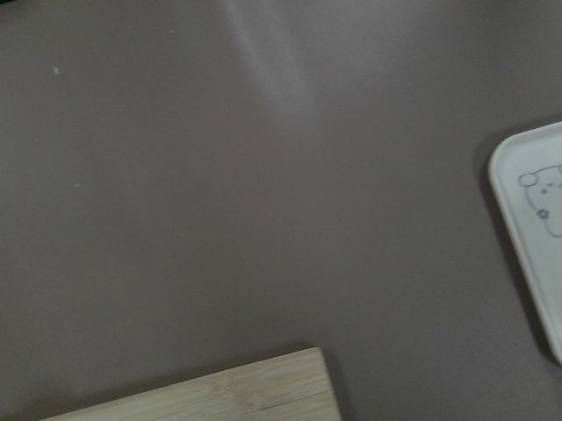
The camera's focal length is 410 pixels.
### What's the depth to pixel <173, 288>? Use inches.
13.9 in.

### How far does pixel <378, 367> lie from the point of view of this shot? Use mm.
352 mm.

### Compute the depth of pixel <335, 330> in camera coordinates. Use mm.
353 mm.

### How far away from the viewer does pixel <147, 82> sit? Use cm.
36.8 cm.

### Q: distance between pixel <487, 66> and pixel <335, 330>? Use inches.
11.1 in.

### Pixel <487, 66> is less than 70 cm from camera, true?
Yes.

